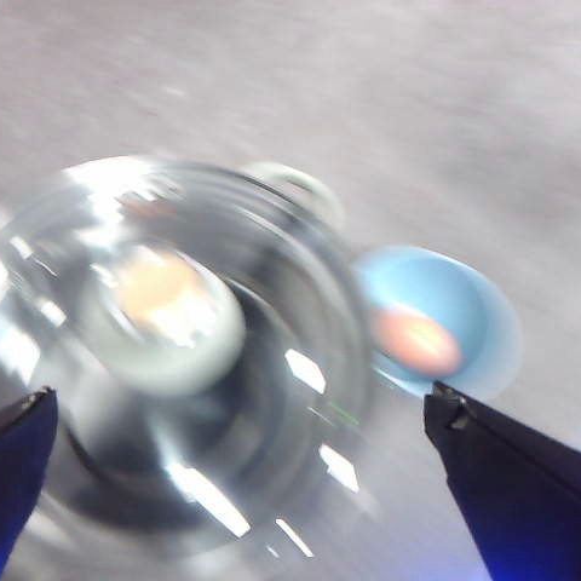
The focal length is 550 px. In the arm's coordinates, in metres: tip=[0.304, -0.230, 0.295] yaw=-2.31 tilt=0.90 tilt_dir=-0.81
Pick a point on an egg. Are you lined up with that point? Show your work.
Egg: pixel (408, 335)
Where the gripper would land, going straight down: (210, 546)
Error right in the image: about 0.143 m
Error up in the image: about 0.139 m
Image right, in the arm's axes = (cos(yaw), sin(yaw)) = (cos(-2.31), sin(-2.31)) = (-0.674, -0.739)
Image up, in the arm's axes = (-sin(yaw), cos(yaw)) = (0.739, -0.674)
Move = error right * image right + error up * image up = 0.143 * (-0.674, -0.739) + 0.139 * (0.739, -0.674) = (0.006, -0.199) m
Goal = tip + move = (0.304, -0.230) + (0.006, -0.199) = (0.310, -0.429) m
Distance to move = sqrt(0.006^2 + (-0.199)^2) = 0.199 m
Lined up (within 0.02 m)? 0.199 >= 0.02, so no
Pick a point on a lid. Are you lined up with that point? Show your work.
Lid: pixel (184, 305)
Where the gripper would land, going straight down: (210, 546)
Error right in the image: about -0.019 m
Error up in the image: about 0.077 m
Image right, in the arm's axes = (cos(yaw), sin(yaw)) = (cos(-2.31), sin(-2.31)) = (-0.674, -0.739)
Image up, in the arm's axes = (-sin(yaw), cos(yaw)) = (0.739, -0.674)
Move = error right * image right + error up * image up = -0.019 * (-0.674, -0.739) + 0.077 * (0.739, -0.674) = (0.070, -0.038) m
Goal = tip + move = (0.304, -0.230) + (0.070, -0.038) = (0.374, -0.268) m
Distance to move = sqrt(0.070^2 + (-0.038)^2) = 0.080 m
Lined up (within 0.02 m)? 0.080 >= 0.02, so no
